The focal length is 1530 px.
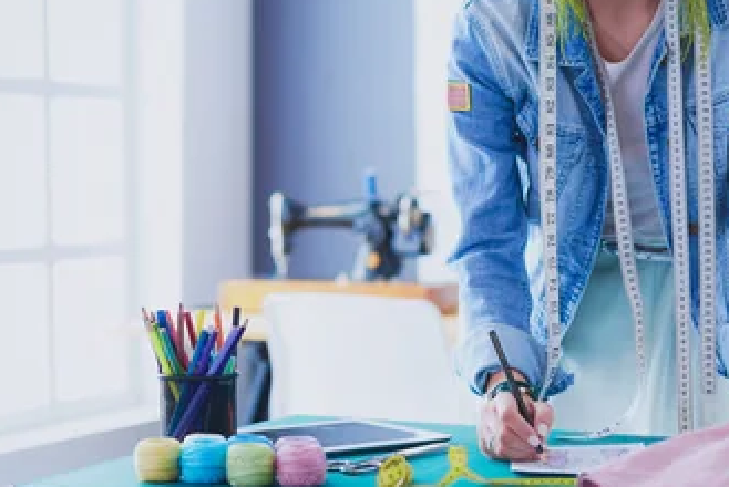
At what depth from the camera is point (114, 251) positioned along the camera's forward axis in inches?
178

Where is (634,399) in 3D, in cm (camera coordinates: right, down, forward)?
(38, 22, 212)

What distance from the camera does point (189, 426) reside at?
5.75ft

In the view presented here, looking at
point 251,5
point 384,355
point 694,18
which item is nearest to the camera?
point 694,18

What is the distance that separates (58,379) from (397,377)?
139cm

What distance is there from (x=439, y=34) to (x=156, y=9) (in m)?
0.86

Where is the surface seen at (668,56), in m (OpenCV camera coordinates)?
(0.39, -0.24, 1.96)

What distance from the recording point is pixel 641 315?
207 cm

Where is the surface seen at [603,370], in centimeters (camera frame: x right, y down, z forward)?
(33, 18, 212)

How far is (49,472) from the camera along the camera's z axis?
4.02 m

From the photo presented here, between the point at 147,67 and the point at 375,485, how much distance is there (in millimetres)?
3195

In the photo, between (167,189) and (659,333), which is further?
(167,189)

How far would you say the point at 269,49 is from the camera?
497cm

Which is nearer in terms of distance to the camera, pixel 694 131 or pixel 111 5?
pixel 694 131

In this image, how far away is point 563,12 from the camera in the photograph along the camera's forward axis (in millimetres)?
1959

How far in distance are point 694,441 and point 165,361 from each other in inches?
24.4

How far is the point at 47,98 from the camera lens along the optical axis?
4.19 metres

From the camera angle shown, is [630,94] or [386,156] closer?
[630,94]

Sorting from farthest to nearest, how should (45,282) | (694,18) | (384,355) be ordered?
1. (45,282)
2. (384,355)
3. (694,18)

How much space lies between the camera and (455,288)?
12.8ft

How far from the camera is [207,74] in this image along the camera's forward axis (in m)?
4.70

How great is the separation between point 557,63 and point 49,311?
8.35 ft

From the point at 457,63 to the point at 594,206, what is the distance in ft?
0.87
